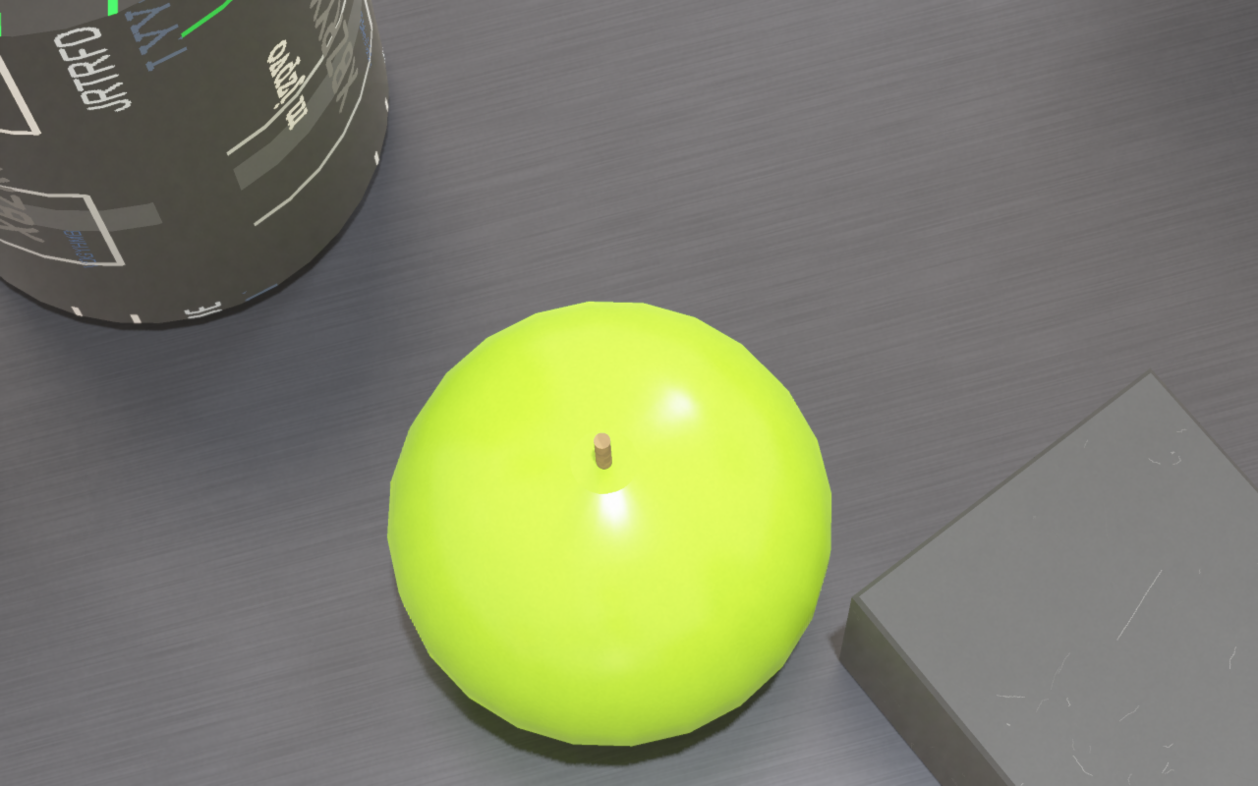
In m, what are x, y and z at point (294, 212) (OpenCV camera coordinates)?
(-0.057, -0.031, 0.481)

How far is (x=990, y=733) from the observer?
435 millimetres

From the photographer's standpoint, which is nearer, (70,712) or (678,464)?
(678,464)

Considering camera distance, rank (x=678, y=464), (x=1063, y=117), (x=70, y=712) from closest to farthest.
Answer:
(x=678, y=464) < (x=70, y=712) < (x=1063, y=117)

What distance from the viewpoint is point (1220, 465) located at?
0.448 m

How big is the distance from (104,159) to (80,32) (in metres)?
0.042

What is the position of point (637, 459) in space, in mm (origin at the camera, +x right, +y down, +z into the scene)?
(1, 10, 426)

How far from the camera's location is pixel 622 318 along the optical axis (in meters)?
0.445

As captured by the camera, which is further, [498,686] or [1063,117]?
[1063,117]

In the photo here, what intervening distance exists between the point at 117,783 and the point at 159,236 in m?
0.093

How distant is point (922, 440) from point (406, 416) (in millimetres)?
90

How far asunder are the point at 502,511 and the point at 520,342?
30 millimetres

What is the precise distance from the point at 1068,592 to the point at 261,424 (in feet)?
0.482

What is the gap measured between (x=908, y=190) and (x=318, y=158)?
0.355 ft

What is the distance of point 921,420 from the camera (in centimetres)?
49.6

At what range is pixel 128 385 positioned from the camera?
502 millimetres

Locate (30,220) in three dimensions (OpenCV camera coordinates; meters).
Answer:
(-0.096, -0.028, 0.458)

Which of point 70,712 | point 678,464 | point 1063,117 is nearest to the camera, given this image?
point 678,464

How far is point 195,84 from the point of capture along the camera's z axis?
0.422 metres

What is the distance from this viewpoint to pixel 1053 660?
1.438 ft

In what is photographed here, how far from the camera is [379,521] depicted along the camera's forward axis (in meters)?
0.493

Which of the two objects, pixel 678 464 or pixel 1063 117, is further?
pixel 1063 117

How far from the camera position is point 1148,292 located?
0.503 metres
